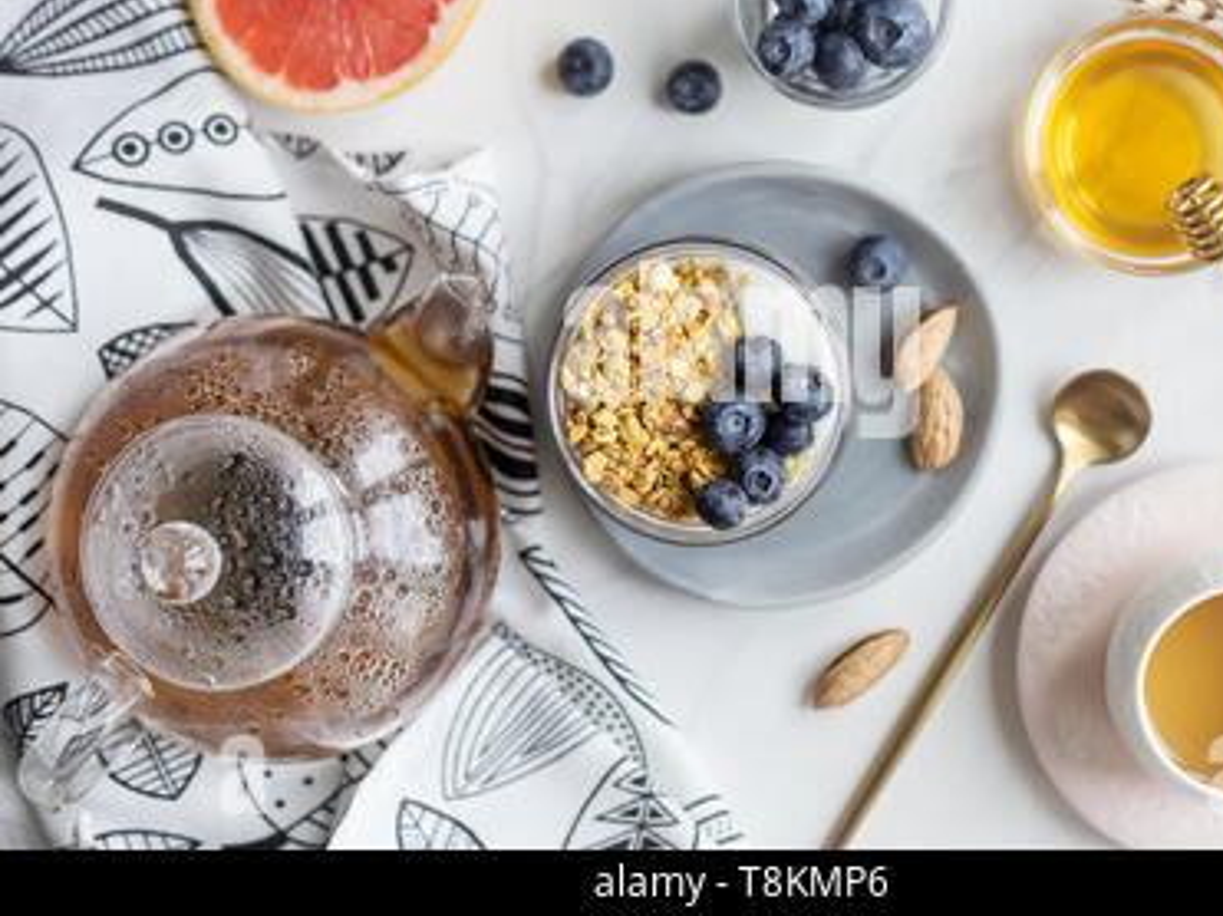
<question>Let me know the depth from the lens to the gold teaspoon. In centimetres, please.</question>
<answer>approx. 67.9 cm</answer>
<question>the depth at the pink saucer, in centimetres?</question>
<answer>approx. 67.6 cm</answer>
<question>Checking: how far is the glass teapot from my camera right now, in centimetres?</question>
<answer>approx. 56.6 cm</answer>
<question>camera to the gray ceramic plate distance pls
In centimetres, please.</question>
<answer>approx. 67.0 cm</answer>
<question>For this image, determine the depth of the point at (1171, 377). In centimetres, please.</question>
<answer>approx. 68.6 cm</answer>
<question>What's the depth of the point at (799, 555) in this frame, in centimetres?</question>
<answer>approx. 67.2 cm</answer>
